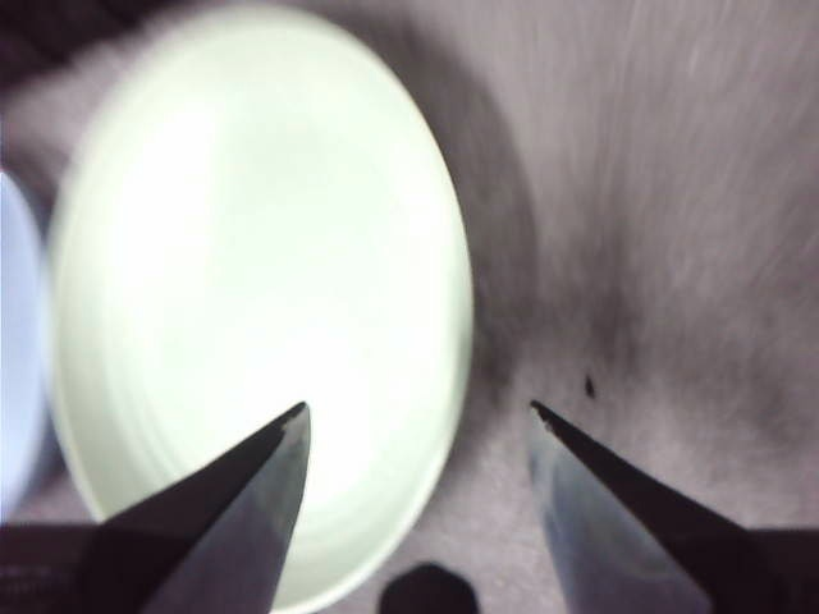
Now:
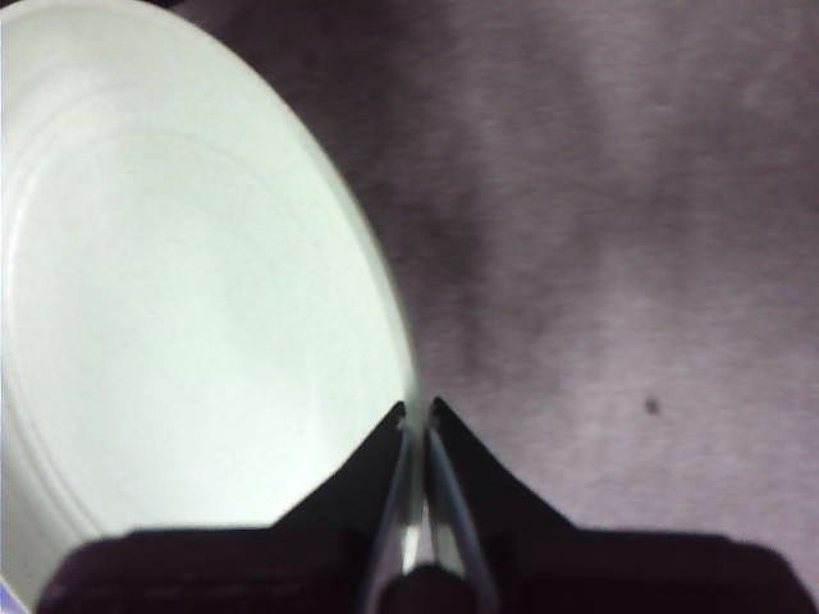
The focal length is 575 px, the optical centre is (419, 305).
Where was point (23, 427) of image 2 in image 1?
out of view
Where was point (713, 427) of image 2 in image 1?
[650, 412]
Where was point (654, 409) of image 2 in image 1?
[590, 393]
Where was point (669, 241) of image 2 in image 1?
[601, 212]
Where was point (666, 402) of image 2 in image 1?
[600, 385]
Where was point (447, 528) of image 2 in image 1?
on the gripper
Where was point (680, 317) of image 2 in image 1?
[613, 292]
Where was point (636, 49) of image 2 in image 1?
[568, 28]
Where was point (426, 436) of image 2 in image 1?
on the gripper
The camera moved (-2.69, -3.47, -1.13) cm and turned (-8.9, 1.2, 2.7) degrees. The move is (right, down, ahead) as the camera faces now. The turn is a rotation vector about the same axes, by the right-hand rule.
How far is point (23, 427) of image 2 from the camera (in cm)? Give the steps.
In image 1: out of view, so can't triangulate
Depth ~ 21.0 cm
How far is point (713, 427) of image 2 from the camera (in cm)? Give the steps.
In image 1: (650, 412)
Lens distortion: small
With the camera's turn undone = (650, 412) rotated by (8.9, -1.2, -2.7) degrees = (635, 311)
Shift in y = 311 - 427 = -116 px
Pixels from centre = 311 - 305 = 6 px
Depth = (focal length * move down - pixels from centre * move ahead) / shift = (575 * (-3.47) - 6 * (-1.13)) / (-116) = (-1995.25 - (-6.78)) / (-116) = -1988.47 / (-116) = 17.1 cm
